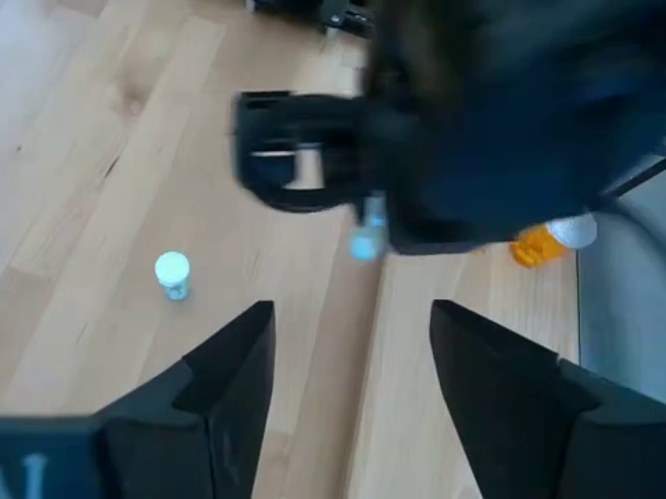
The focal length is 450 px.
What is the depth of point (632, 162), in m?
0.114
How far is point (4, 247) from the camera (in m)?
0.397
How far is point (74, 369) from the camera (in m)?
0.370
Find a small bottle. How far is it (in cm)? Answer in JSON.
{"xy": [174, 265], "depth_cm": 35.9}
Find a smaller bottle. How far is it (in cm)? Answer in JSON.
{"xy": [562, 236], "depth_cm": 38.5}
